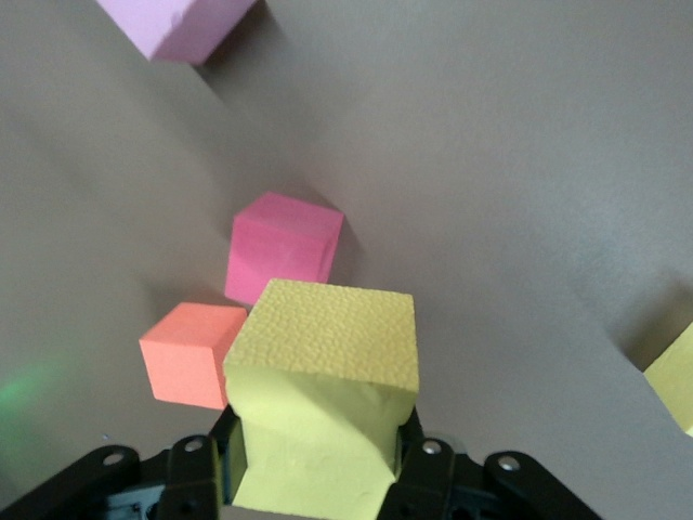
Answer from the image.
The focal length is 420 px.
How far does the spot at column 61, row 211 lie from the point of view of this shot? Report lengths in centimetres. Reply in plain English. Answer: Measured from the camera, the spot at column 61, row 211 is 35.5 cm away.
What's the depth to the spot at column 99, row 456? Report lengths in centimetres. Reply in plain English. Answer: The camera sees the spot at column 99, row 456 at a depth of 10.6 cm.
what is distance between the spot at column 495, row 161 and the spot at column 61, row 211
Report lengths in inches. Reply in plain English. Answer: The distance of the spot at column 495, row 161 from the spot at column 61, row 211 is about 13.8 in.
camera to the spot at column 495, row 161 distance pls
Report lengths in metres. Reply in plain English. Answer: The depth of the spot at column 495, row 161 is 0.273 m.
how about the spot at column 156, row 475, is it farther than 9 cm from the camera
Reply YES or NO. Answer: YES
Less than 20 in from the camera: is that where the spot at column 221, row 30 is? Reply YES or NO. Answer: YES
